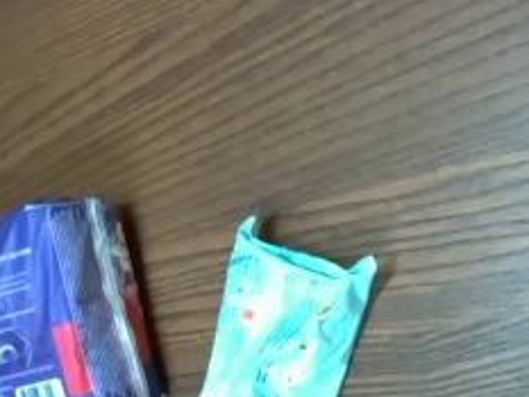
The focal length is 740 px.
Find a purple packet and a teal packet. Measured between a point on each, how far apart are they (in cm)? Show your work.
Purple packet: pixel (23, 286), depth ≈ 37.7 cm
Teal packet: pixel (291, 314), depth ≈ 34.7 cm
Gap in the image plane ≈ 13.9 cm
Depth gap = 37.7 − 34.7 = 3.0 cm
Distance = √(gap in the image plane² + depth gap²) = √(13.9² + 3.0²) = 14.2 cm
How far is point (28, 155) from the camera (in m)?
0.461
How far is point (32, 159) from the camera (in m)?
0.459
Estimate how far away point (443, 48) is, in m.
0.345
